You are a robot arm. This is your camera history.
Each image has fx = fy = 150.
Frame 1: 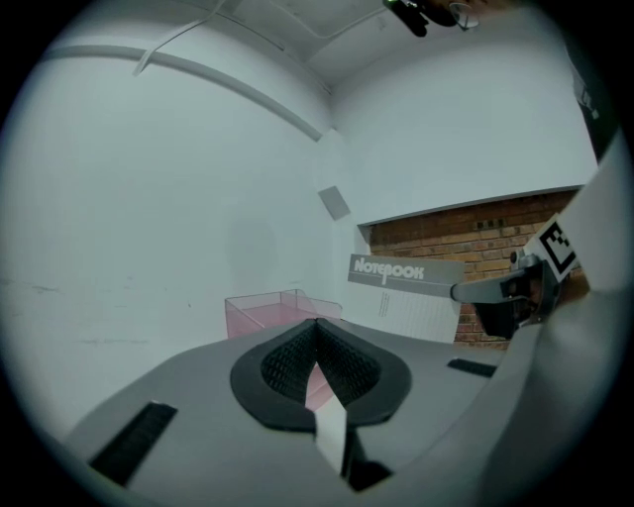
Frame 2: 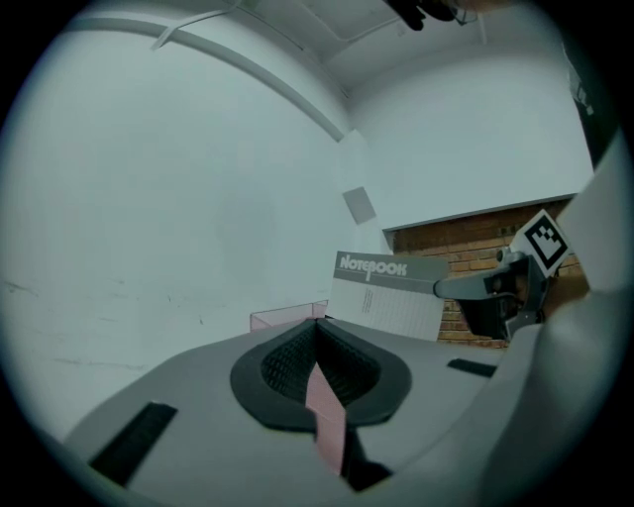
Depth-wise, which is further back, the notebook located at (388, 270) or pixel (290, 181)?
pixel (290, 181)
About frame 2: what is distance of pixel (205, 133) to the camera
33.3 centimeters
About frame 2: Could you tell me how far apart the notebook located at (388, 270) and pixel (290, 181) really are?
52.7 centimeters
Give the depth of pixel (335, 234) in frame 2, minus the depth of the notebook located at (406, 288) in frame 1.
54.6 centimeters
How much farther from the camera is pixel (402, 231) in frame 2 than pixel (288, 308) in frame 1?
36.3 centimeters
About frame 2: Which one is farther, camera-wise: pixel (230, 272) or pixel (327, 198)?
pixel (327, 198)
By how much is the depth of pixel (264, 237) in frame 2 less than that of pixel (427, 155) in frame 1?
18.7 centimeters
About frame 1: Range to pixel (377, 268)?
25.2 centimeters
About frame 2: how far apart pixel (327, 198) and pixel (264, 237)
42.9 centimeters
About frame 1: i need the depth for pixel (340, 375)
7.6 centimeters
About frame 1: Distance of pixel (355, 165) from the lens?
97.3 centimeters
